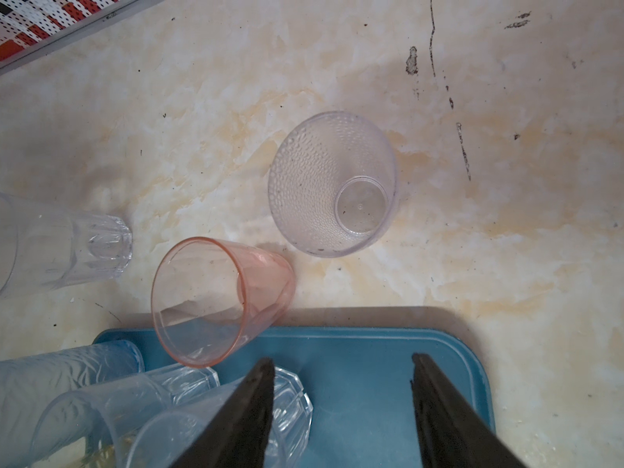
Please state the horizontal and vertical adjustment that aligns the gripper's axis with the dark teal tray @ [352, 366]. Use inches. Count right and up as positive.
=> (0.3, -3.6)
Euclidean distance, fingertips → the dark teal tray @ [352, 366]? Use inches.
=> 4.7
